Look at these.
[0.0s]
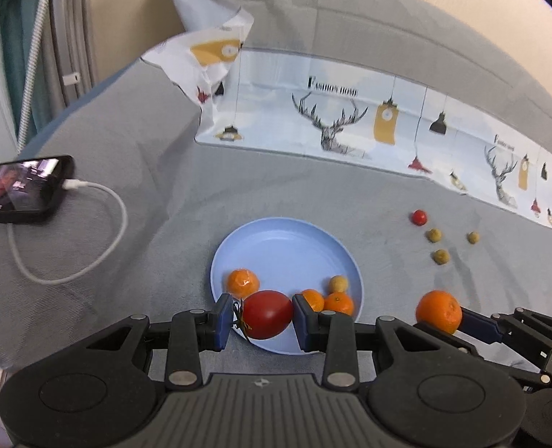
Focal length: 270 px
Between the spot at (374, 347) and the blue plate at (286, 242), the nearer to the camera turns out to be the spot at (374, 347).
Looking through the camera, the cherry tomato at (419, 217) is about 47.1 cm away.
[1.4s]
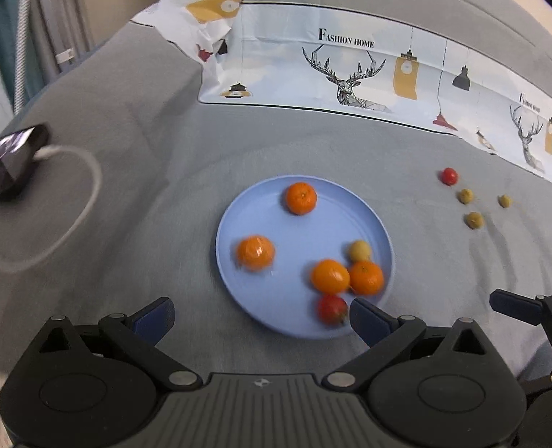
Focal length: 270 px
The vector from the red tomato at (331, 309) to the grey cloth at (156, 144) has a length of 26.8 cm.
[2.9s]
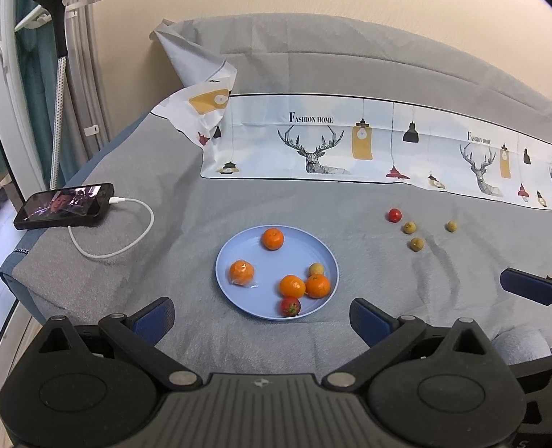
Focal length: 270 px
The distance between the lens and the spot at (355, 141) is 75.3 cm.
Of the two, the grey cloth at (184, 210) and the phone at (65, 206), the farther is the grey cloth.
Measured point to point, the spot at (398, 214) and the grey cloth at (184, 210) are 46.0 cm apart.
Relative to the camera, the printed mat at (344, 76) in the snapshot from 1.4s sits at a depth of 53.5 cm.
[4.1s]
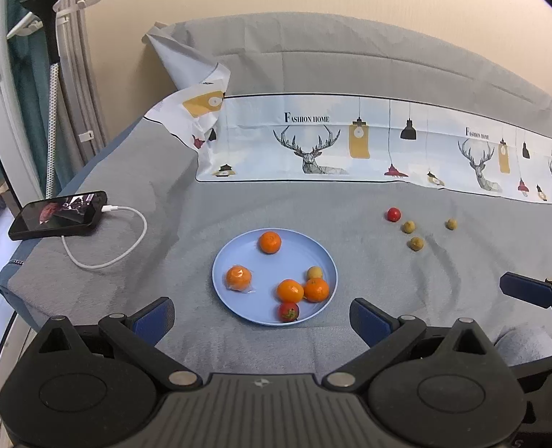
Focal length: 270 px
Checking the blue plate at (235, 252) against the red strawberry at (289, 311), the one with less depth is the red strawberry.
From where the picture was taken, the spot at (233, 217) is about 55.0 cm away.
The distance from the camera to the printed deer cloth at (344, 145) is 75.3 cm.
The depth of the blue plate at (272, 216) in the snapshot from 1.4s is 32.1 cm.
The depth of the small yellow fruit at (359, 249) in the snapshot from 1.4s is 29.1 cm.
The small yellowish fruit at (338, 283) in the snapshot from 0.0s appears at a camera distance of 33.6 cm.
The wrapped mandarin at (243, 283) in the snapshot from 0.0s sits 30.2 cm from the camera.
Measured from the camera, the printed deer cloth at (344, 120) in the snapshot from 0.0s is 63.2 cm away.
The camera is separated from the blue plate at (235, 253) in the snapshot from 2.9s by 45.8 cm.
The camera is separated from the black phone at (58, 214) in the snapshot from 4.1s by 27.3 cm.
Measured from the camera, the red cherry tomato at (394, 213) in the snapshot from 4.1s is 55.3 cm away.
